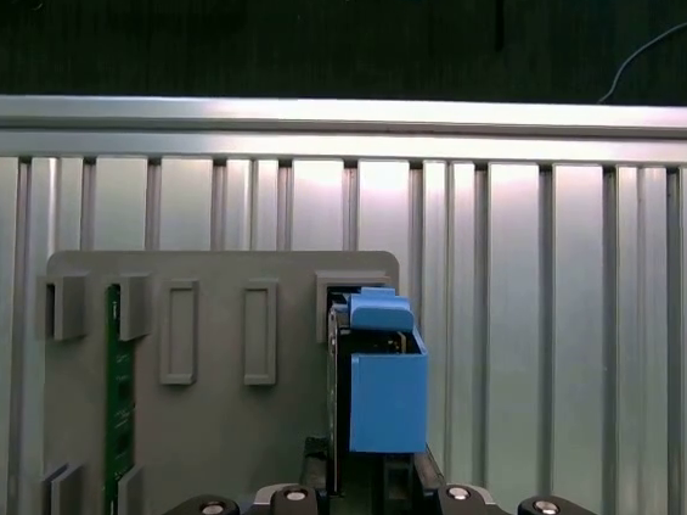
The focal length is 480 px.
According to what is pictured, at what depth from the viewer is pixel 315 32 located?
1.11 meters

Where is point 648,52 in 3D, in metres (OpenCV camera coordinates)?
(0.728, -0.488, 1.140)

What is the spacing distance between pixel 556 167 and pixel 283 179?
0.548 feet

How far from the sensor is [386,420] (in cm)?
12.6

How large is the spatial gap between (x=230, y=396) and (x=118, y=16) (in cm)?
113.7

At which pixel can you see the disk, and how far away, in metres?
[378, 382], 0.126 metres

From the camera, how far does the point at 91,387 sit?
0.904ft

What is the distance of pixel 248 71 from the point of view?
43.37 inches

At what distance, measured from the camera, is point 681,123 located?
0.29m

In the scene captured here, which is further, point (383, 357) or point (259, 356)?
point (259, 356)

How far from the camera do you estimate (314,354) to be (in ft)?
0.92

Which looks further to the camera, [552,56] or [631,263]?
[552,56]

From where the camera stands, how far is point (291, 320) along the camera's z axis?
0.28m

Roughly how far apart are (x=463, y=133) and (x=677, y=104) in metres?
1.14

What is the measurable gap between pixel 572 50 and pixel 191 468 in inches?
48.33

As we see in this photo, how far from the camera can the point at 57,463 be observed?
0.899ft

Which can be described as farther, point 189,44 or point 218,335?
point 189,44

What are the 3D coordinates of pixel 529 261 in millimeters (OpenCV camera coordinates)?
(113, 2, 293)
